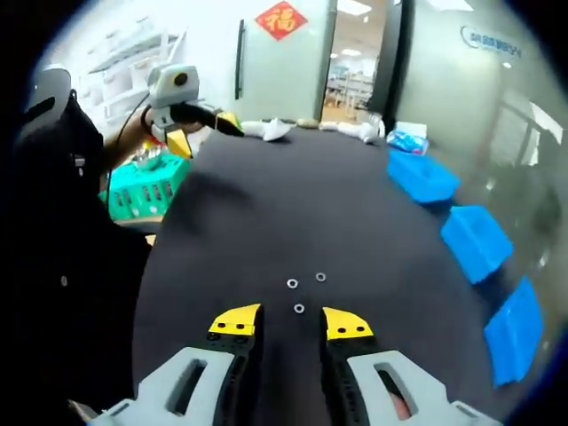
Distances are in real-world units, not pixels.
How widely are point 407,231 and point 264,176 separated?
0.241 meters

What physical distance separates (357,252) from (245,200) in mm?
161

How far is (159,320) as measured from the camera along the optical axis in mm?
120

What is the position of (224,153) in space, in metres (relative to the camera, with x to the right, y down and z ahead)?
(-0.144, -0.137, 0.360)

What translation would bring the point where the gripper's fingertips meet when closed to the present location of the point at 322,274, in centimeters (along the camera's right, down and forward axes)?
(1.8, -0.1, 5.1)

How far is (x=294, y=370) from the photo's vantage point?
0.110 meters

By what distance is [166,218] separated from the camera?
21.2cm

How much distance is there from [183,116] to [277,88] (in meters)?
1.469

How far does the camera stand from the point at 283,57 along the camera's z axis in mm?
1121

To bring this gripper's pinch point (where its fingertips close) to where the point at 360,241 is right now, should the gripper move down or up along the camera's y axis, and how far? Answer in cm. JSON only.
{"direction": "up", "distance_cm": 2.8}

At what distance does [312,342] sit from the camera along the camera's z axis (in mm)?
130

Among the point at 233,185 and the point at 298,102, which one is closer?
the point at 233,185

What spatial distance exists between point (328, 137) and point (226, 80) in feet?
4.500

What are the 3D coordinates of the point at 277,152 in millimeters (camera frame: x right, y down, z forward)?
(-33, -142, 380)

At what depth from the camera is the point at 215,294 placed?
0.152 metres

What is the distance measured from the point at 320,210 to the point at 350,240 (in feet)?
0.193

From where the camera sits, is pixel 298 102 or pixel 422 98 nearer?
pixel 422 98

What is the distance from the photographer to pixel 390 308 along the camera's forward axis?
6.05 inches

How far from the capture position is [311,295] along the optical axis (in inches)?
6.41

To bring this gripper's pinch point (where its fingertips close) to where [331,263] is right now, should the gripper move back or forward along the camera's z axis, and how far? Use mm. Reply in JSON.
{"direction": "forward", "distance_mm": 63}

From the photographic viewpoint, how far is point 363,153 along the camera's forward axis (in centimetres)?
43.5

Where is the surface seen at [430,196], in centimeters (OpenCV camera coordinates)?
(26.5, -4.3, 29.0)

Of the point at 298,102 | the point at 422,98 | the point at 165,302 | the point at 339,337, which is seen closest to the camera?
the point at 339,337

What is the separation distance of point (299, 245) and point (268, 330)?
0.099m

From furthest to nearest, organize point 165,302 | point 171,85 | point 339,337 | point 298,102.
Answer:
point 298,102 > point 171,85 > point 165,302 > point 339,337

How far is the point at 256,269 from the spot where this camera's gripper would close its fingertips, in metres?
0.068
